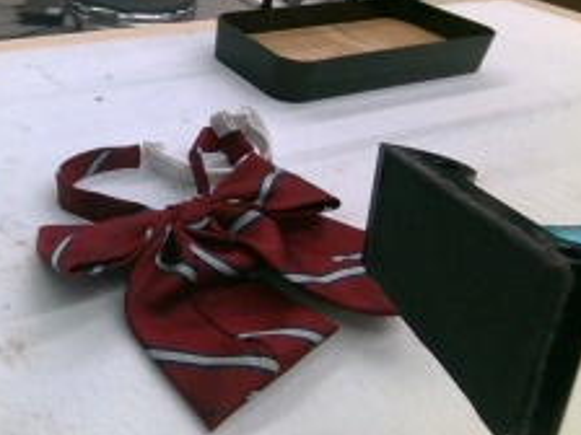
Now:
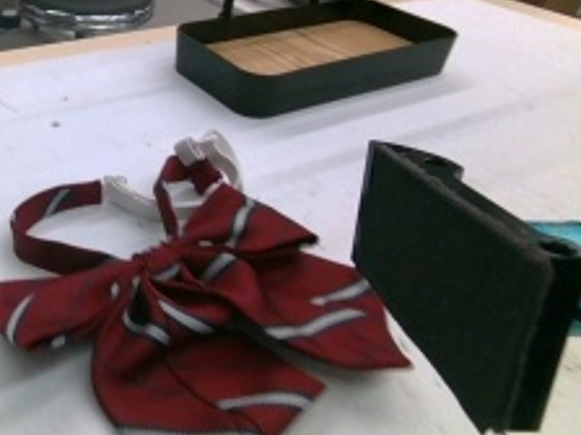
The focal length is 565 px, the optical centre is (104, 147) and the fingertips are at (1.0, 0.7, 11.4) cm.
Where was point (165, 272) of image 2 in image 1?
[196, 223]
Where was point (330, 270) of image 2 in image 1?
[349, 233]
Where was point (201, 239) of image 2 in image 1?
[230, 197]
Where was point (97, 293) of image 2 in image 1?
[132, 235]
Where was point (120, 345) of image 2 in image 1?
[151, 280]
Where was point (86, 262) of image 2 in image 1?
[124, 211]
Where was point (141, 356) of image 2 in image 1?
[170, 289]
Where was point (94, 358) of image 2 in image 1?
[127, 291]
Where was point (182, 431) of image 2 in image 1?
[203, 353]
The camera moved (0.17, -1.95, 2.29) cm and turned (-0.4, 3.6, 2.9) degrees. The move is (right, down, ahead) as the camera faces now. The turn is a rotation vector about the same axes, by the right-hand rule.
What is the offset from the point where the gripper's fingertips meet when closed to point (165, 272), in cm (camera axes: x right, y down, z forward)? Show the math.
In image 1: (196, 223)
Lens distortion: small
Corrected for the turn = (196, 223) rotated by (0.4, -3.6, -2.9) degrees = (163, 215)
Shift in y = 215 - 272 = -57 px
Pixels from centre = 215 - 147 = 68 px
Depth = (focal length * move down - pixels from centre * move ahead) / shift = (565 * (-1.95) - 68 * 2.29) / (-57) = (-1101.75 - 155.72) / (-57) = -1257.47 / (-57) = 22.1 cm
Right of the camera = (x - centre x) * depth / focal length = (165 - 104) * 22.1 / 565 = 2.4 cm
Down from the camera = (y - centre y) * depth / focal length = (272 - 147) * 22.1 / 565 = 4.9 cm
From the fingertips = (right, down, depth) - fingertips = (2.4, 4.9, 22.1) - (1.0, 0.7, 11.4) = (1.4, 4.2, 10.7) cm
Would closing now pinch that exact spot? no
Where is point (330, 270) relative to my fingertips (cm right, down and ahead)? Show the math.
In image 1: (349, 233)
Lens distortion: small
Corrected for the turn = (349, 233) rotated by (0.4, -3.6, -2.9) degrees = (311, 216)
Shift in y = 216 - 270 = -54 px
Pixels from centre = 216 - 147 = 69 px
Depth = (focal length * move down - pixels from centre * move ahead) / shift = (565 * (-1.95) - 69 * 2.29) / (-54) = (-1101.75 - 158.01) / (-54) = -1259.76 / (-54) = 23.3 cm
Right of the camera = (x - centre x) * depth / focal length = (330 - 104) * 23.3 / 565 = 9.3 cm
Down from the camera = (y - centre y) * depth / focal length = (270 - 147) * 23.3 / 565 = 5.1 cm
From the fingertips = (right, down, depth) - fingertips = (9.3, 5.1, 23.3) - (1.0, 0.7, 11.4) = (8.3, 4.4, 11.9) cm
Would closing now pinch that exact spot? no
